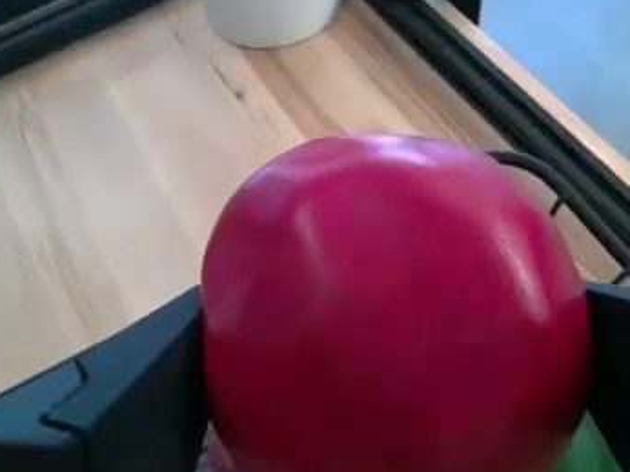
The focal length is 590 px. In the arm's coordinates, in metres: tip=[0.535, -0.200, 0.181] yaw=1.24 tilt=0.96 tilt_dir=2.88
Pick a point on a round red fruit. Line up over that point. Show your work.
Round red fruit: at (390, 314)
Spot straight below the gripper: (388, 306)
Offset right in the image ≈ 0.000 m
Offset up in the image ≈ -0.015 m
Image right, in the arm's axes = (cos(yaw), sin(yaw)) = (cos(1.24), sin(1.24)) = (0.325, 0.946)
Image up, in the arm's axes = (-sin(yaw), cos(yaw)) = (-0.946, 0.325)
Move = offset right × image right + offset up × image up = 0.000 × (0.325, 0.946) + (-0.015) × (-0.946, 0.325) = (0.014, -0.005) m
Target = tip + move = (0.535, -0.200) + (0.014, -0.005) = (0.549, -0.205) m
Distance to move = √(0.014² + (-0.005)²) = 0.015 m
Lined up before moving (within 0.02 m)? 0.015 < 0.02, so yes
